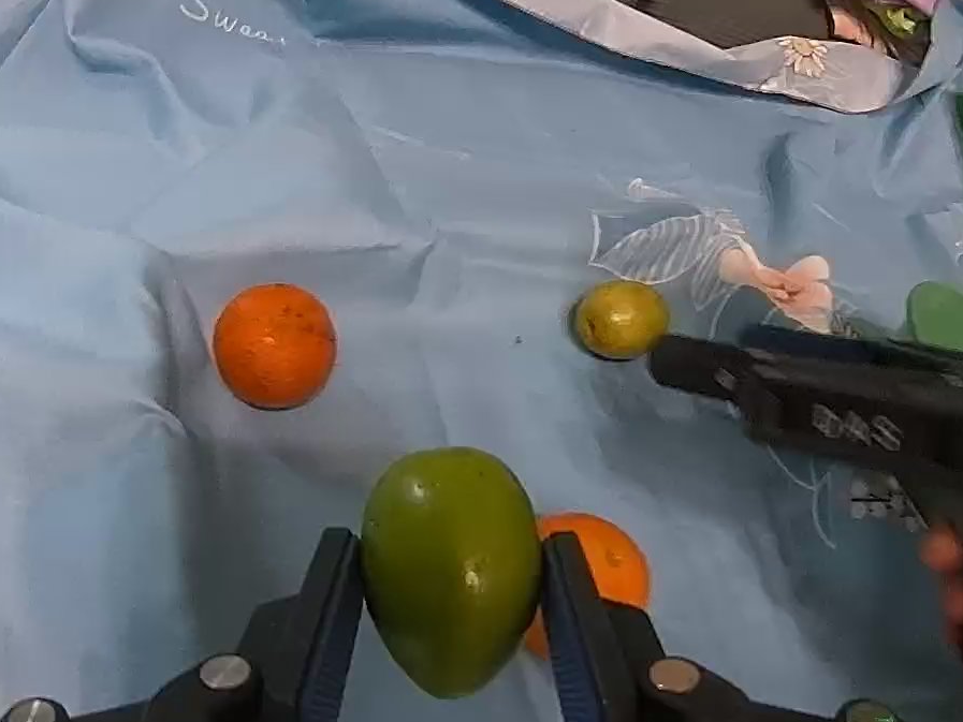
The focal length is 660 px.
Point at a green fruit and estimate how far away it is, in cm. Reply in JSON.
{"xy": [451, 570], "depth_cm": 10.5}
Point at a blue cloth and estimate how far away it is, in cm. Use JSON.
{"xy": [49, 282], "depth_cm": 19.3}
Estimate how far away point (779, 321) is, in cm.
29.9
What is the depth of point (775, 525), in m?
0.255
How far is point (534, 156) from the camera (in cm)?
38.8
